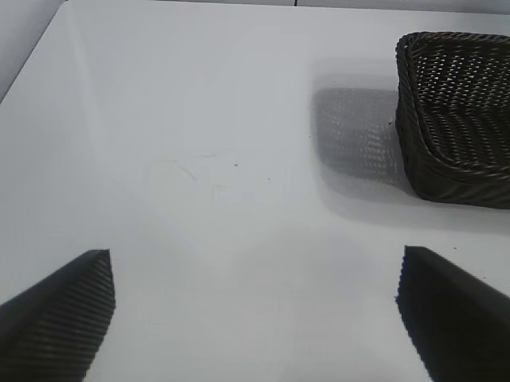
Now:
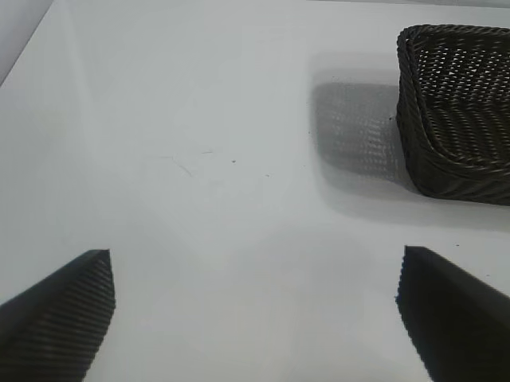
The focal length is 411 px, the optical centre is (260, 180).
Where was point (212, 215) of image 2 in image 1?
[214, 217]
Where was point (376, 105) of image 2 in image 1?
[376, 110]
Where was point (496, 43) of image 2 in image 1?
[493, 50]
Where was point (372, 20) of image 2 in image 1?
[372, 26]
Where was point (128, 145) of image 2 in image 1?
[132, 149]
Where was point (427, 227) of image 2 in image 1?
[425, 230]
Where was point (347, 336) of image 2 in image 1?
[346, 336]
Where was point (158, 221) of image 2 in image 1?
[162, 224]
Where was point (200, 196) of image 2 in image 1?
[203, 199]
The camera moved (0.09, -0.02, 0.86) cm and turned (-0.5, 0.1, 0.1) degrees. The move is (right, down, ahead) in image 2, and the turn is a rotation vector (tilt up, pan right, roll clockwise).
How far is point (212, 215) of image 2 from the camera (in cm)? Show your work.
Same point in image 1: (214, 217)
Lens distortion: small
Corrected for the turn = (214, 217) rotated by (0.5, -0.1, -0.1) degrees = (213, 213)
Parallax in y = 213 - 215 = -2 px, too small to triangulate
Depth ≈ 41.7 cm
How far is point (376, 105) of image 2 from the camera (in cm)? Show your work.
Same point in image 1: (376, 110)
Lens distortion: small
Corrected for the turn = (376, 110) rotated by (0.5, -0.1, -0.1) degrees = (375, 106)
Parallax in x = 375 - 376 = -1 px, too small to triangulate
Depth ≈ 51.8 cm
